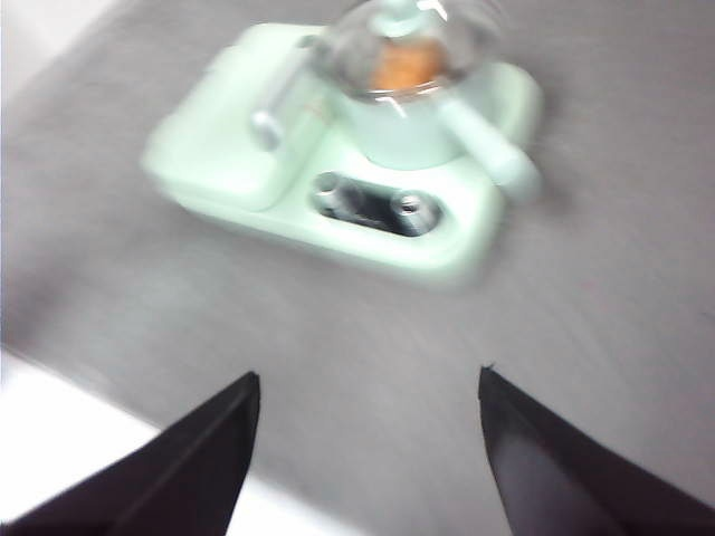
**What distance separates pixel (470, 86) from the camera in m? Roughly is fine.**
Approx. 0.43 metres.

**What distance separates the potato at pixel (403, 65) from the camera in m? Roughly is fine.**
Approx. 0.45 metres.

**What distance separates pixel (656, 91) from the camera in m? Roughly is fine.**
Approx. 0.55 metres.

